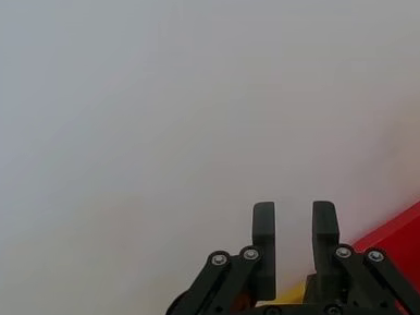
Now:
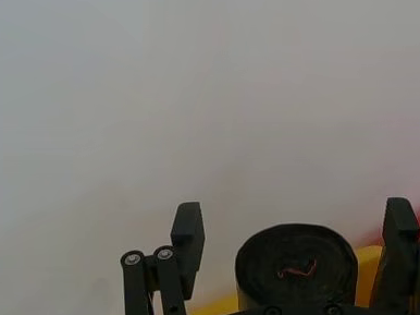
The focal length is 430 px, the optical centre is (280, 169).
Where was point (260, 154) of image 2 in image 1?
[189, 233]
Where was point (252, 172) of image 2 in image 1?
[188, 247]
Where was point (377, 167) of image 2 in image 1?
[293, 218]
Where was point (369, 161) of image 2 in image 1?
[285, 216]
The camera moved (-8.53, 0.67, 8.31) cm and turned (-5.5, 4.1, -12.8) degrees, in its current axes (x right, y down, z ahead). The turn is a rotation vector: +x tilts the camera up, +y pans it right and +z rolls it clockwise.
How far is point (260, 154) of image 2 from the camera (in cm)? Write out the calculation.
Same point in image 1: (189, 233)
Lens distortion: small
With the camera's turn undone = (189, 233) rotated by (5.5, -4.1, 12.8) degrees = (150, 167)
Disparity in x = 150 - 260 = -110 px
Pixels from centre = 150 - 280 = -130 px
Depth = (focal length * move right - pixels from centre * move ahead) / disparity = (430 * (-8.53) - (-130) * 8.31) / (-110) = (-3667.9 - (-1080.3)) / (-110) = -2587.6 / (-110) = 23.5 cm
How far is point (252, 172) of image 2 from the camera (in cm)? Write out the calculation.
Same point in image 1: (188, 247)
Lens distortion: small
With the camera's turn undone = (188, 247) rotated by (5.5, -4.1, 12.8) degrees = (146, 181)
Disparity in x = 146 - 252 = -106 px
Pixels from centre = 146 - 280 = -134 px
Depth = (focal length * move right - pixels from centre * move ahead) / disparity = (430 * (-8.53) - (-134) * 8.31) / (-106) = (-3667.9 - (-1113.54)) / (-106) = -2554.36 / (-106) = 24.1 cm
